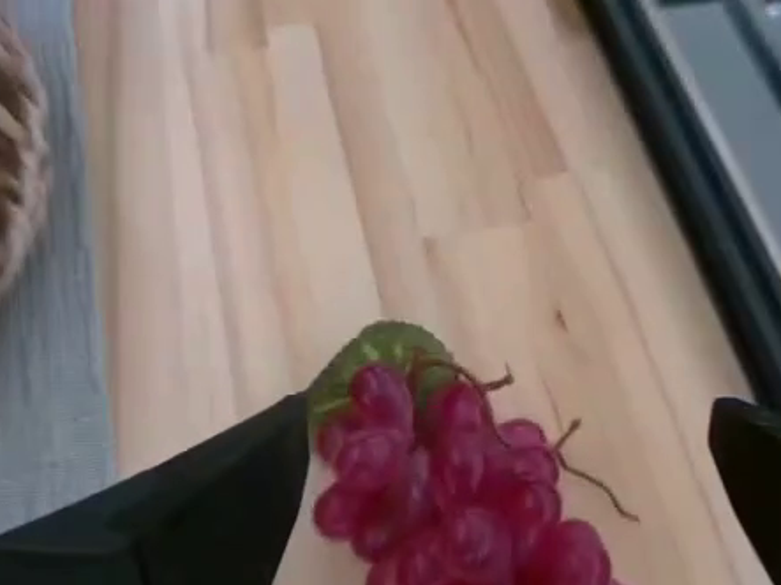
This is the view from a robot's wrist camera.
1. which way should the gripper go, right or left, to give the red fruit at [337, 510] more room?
right
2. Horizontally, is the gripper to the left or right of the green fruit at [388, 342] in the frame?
right
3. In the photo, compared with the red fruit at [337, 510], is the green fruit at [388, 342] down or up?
up
